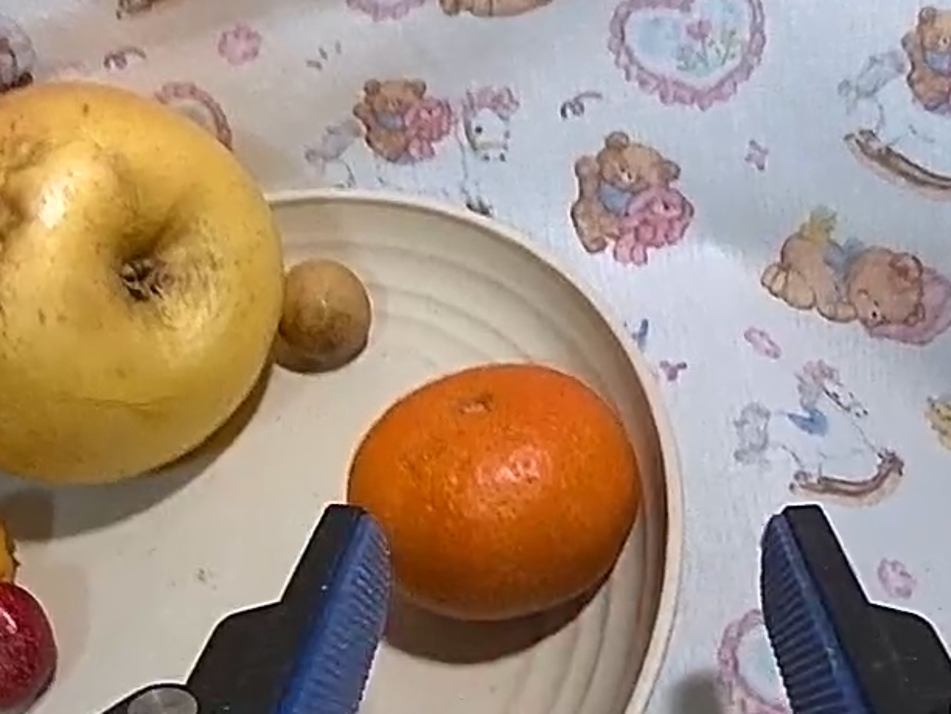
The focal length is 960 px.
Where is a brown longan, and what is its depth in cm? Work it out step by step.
Position in the image: (325, 316)
Edge pixels: (317, 372), (334, 261)
Span in the image = √((334 − 317)² + (372 − 261)²) = 112 px
Real span ≈ 2.6 cm
Distance = focal length × real span ÷ span in the image = 960 × 2.6 ÷ 112 = 22.3 cm
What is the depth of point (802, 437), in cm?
19.9
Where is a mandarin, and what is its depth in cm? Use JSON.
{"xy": [496, 487], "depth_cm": 14.7}
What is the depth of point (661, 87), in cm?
22.2
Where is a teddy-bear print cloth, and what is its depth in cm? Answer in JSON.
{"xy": [883, 8], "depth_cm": 20.1}
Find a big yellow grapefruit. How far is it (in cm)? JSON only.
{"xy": [83, 283], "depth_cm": 15.8}
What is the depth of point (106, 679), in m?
0.167
